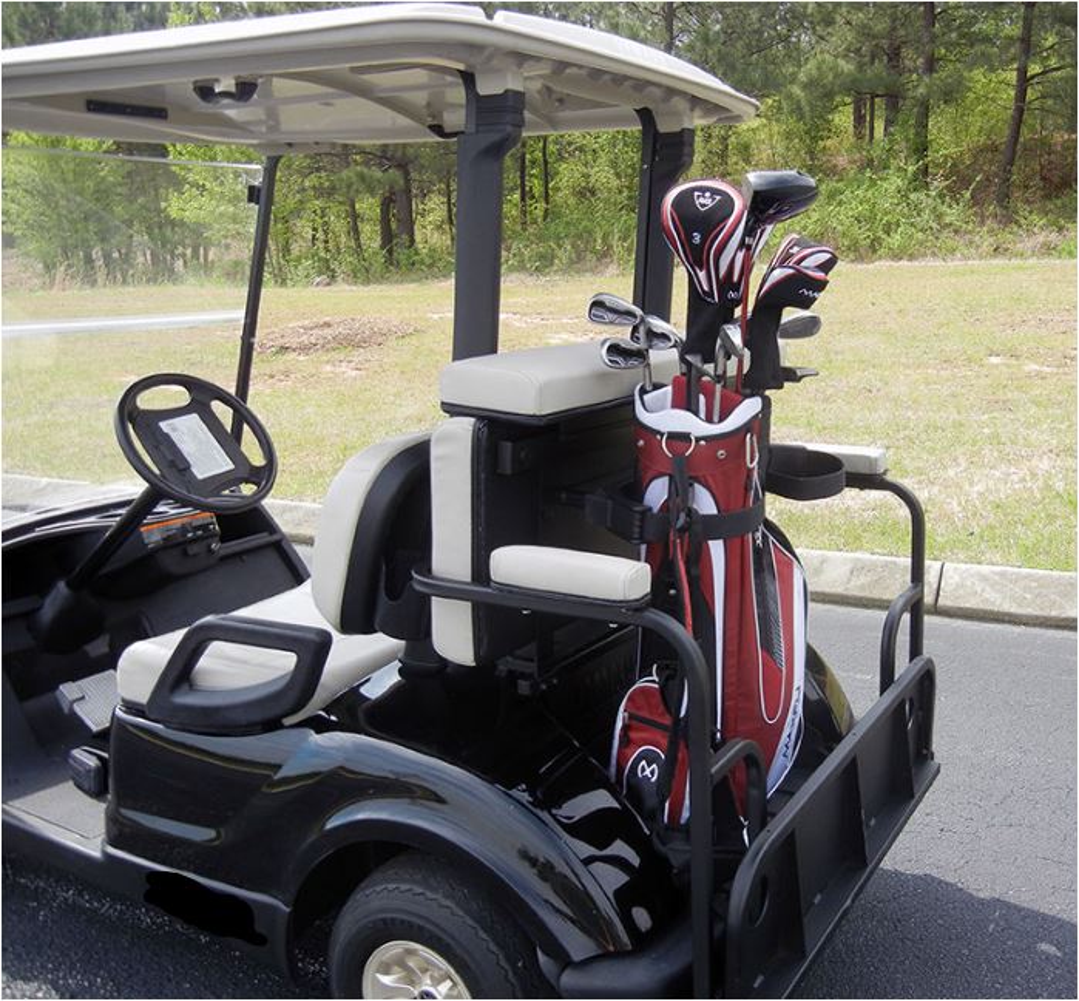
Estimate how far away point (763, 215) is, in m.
1.793
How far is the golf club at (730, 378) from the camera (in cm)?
183.3
